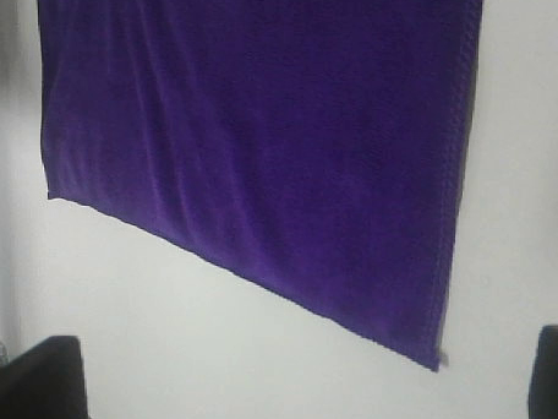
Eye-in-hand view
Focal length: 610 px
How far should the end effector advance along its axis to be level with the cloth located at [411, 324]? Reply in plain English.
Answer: The cloth located at [411, 324] lies ahead of the gripper tips, along the gripper axis, by 88 mm.
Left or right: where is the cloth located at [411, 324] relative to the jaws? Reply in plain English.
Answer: Relative to the gripper, the cloth located at [411, 324] is on the right.
